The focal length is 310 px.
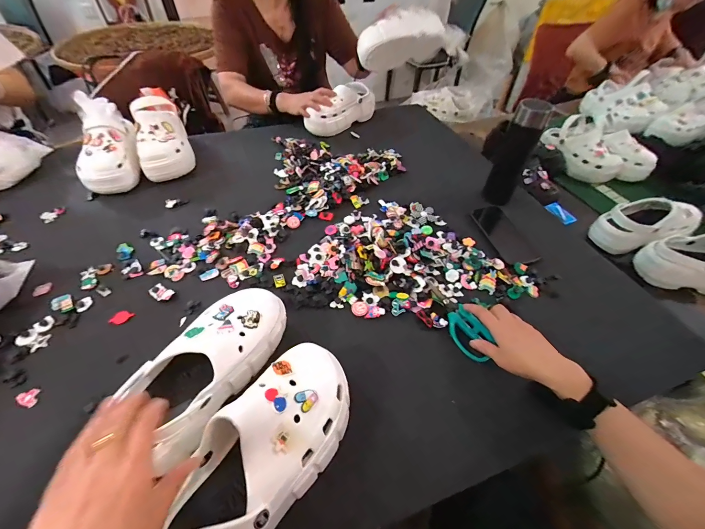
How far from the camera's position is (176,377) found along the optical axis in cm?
36.9

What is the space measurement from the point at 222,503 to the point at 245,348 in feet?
0.490

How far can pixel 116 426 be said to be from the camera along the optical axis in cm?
23.7

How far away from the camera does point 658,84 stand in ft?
4.656

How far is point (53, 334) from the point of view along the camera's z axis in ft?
1.545

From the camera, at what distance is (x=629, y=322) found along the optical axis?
0.536 metres

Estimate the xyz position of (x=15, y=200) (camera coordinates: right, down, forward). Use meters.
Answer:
(-0.740, -0.141, 0.671)

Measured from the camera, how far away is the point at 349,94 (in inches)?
34.64

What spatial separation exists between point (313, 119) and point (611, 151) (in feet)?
2.966

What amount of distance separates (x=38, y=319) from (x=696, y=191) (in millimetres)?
1636

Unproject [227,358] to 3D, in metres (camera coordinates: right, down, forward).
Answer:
(-0.142, 0.108, 0.349)

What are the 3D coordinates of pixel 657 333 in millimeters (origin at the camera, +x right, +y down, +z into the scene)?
(507, 115, 508)

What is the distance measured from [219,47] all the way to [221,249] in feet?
2.826

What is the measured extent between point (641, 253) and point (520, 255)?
9.59 inches

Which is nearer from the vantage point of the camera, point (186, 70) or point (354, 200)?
point (354, 200)

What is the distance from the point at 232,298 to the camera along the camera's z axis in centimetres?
43.3

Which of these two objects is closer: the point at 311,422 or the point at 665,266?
the point at 311,422

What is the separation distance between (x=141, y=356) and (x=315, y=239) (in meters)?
0.344

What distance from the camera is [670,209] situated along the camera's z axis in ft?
2.322

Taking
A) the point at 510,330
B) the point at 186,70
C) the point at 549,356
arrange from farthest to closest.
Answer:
the point at 186,70, the point at 510,330, the point at 549,356

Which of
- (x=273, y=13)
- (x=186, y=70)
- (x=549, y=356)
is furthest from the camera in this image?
(x=186, y=70)

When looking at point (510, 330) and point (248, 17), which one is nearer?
point (510, 330)

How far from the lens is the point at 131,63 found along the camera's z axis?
1359 millimetres
